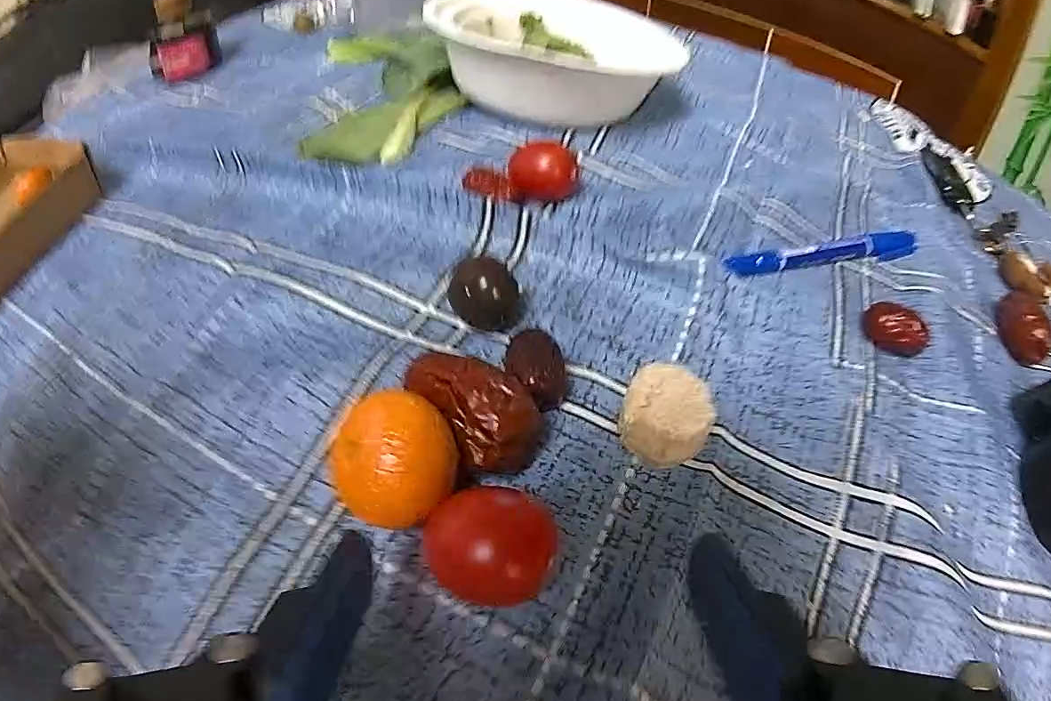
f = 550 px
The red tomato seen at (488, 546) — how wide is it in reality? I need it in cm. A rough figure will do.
3 centimeters

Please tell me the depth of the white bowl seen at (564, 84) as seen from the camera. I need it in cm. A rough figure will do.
24 centimeters

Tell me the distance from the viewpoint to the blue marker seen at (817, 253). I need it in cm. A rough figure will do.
22 centimeters

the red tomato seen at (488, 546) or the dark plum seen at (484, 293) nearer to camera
the red tomato

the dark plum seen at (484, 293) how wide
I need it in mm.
25 millimeters

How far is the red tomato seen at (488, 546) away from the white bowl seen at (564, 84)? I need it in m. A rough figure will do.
0.22 meters

